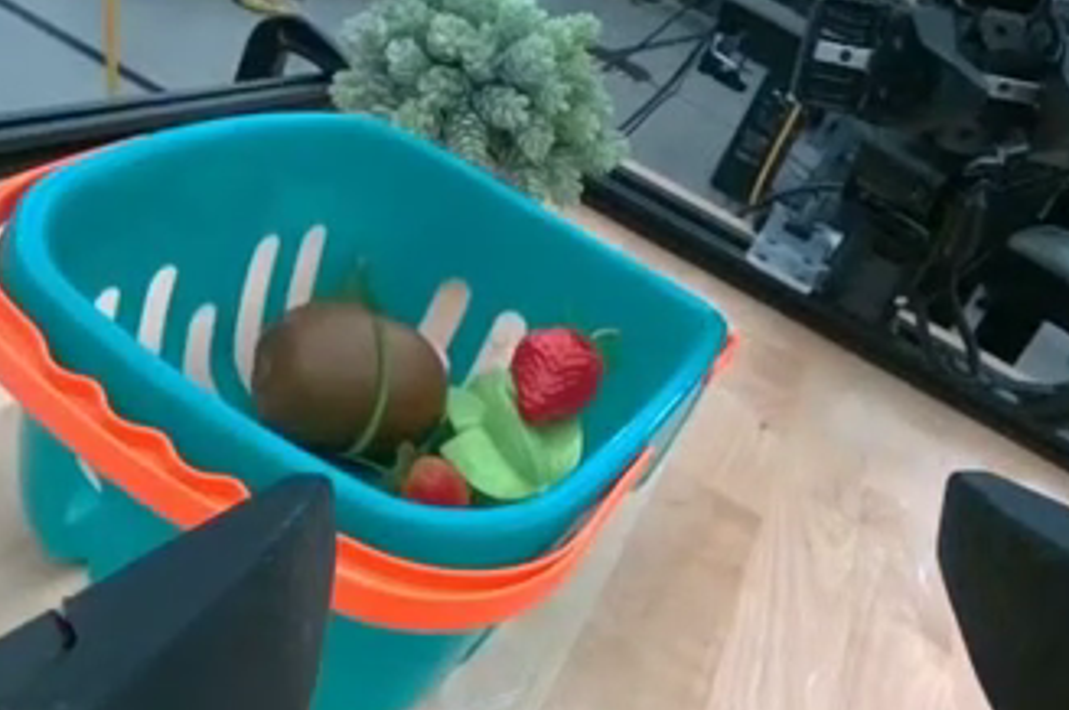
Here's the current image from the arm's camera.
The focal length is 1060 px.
The small red toy strawberry @ (555, 366) width, in inches? Answer: 1.2 inches.
Please report the distance between the lens and the small red toy strawberry @ (555, 366). Measure in inches. Answer: 14.1 inches.
